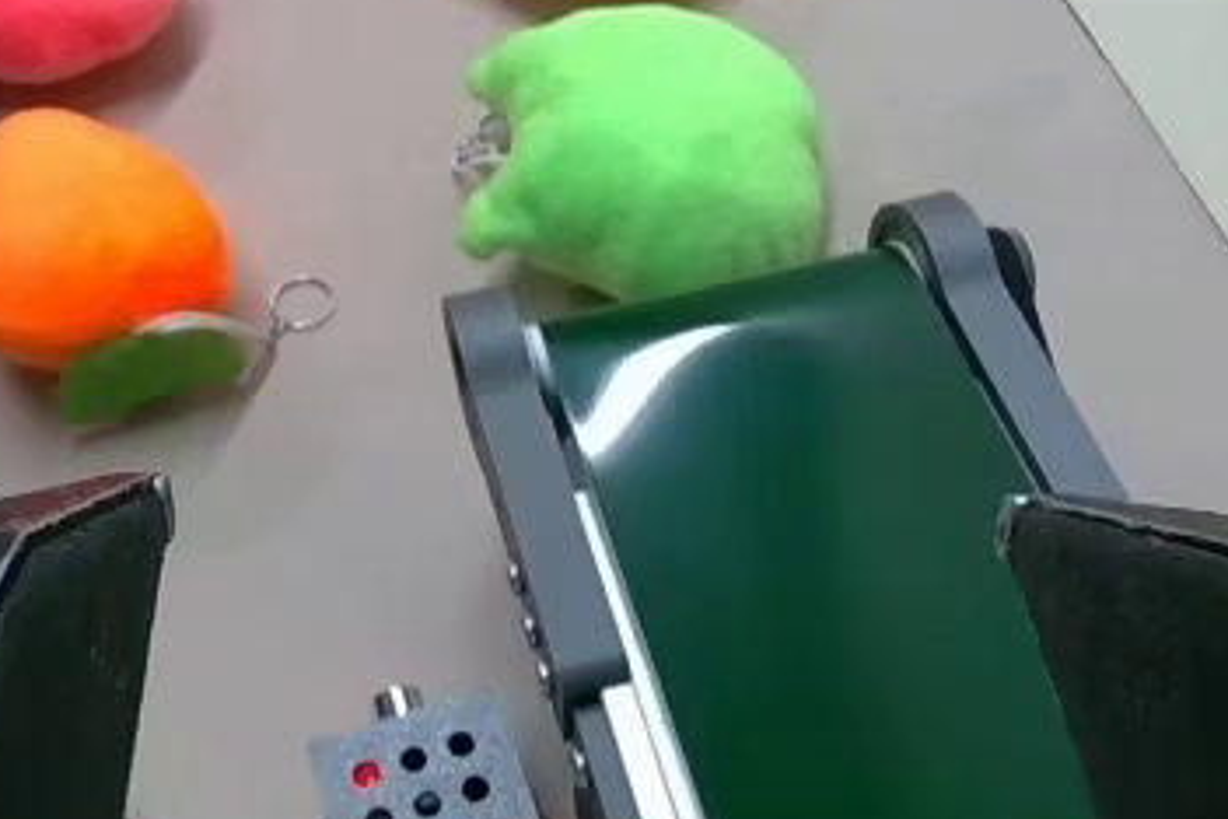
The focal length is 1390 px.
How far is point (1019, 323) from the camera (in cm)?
27.3
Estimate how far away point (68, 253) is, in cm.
32.8
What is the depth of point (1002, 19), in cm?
41.8
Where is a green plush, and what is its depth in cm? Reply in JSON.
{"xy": [652, 162], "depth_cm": 33.0}
